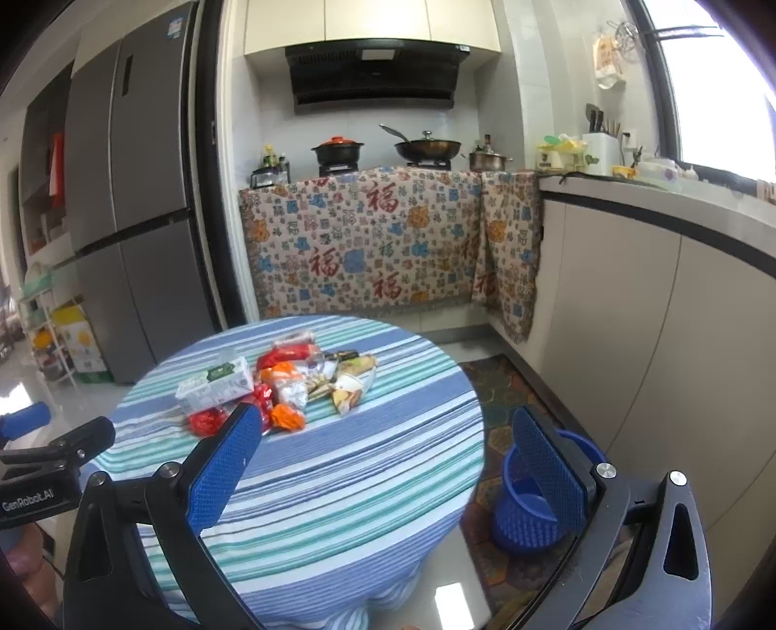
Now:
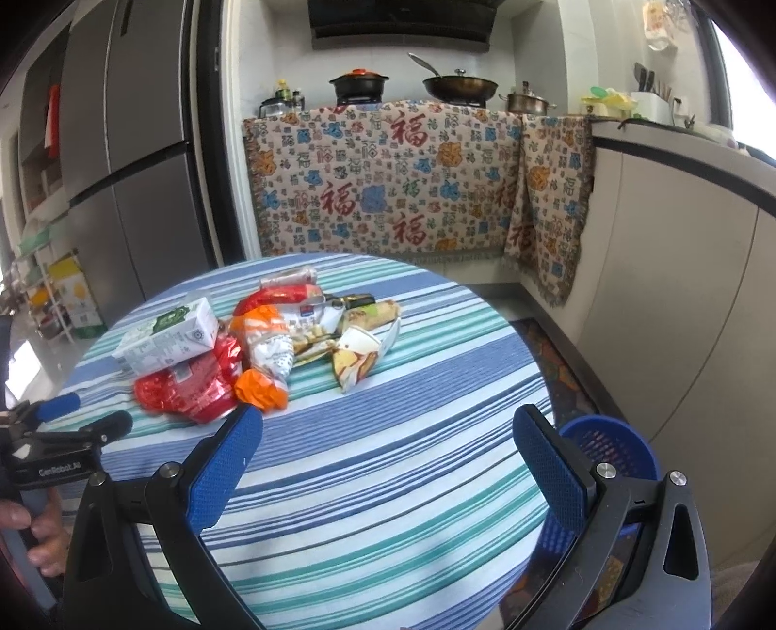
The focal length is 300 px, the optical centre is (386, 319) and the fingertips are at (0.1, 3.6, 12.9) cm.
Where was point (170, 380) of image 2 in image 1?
[222, 414]
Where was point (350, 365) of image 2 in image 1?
[344, 399]
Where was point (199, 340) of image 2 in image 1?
[244, 386]
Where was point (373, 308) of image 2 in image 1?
[357, 360]
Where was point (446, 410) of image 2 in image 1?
[407, 423]
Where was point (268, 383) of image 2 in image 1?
[292, 412]
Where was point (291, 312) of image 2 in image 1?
[301, 366]
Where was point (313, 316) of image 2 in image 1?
[317, 368]
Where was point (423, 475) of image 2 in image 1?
[394, 460]
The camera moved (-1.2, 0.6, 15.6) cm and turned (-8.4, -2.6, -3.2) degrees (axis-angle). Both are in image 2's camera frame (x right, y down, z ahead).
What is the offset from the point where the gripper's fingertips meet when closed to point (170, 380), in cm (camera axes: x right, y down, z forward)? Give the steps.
In image 1: (222, 414)
Lens distortion: too large to triangulate
Depth by eye ≈ 22.7 cm
Right of the camera ≈ -20.6 cm
Down from the camera ≈ 5.8 cm
From the fingertips = (right, down, depth) − fingertips = (-20.6, 5.8, 22.7) − (0.1, 3.6, 12.9) = (-20.7, 2.2, 9.8) cm
Is that point where the fingertips would close? no
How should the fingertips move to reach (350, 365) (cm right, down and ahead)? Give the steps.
In image 1: (344, 399)
Lens distortion: too large to triangulate
Depth by eye ≈ 29.6 cm
Right of the camera = (x − centre x) × depth / focal length = (350 − 386) × 29.6 / 300 = -3.6 cm
Down from the camera = (y − centre y) × depth / focal length = (365 − 319) × 29.6 / 300 = 4.5 cm
From the fingertips = (right, down, depth) − fingertips = (-3.6, 4.5, 29.6) − (0.1, 3.6, 12.9) = (-3.7, 0.9, 16.7) cm
Is that point where the fingertips would close? no
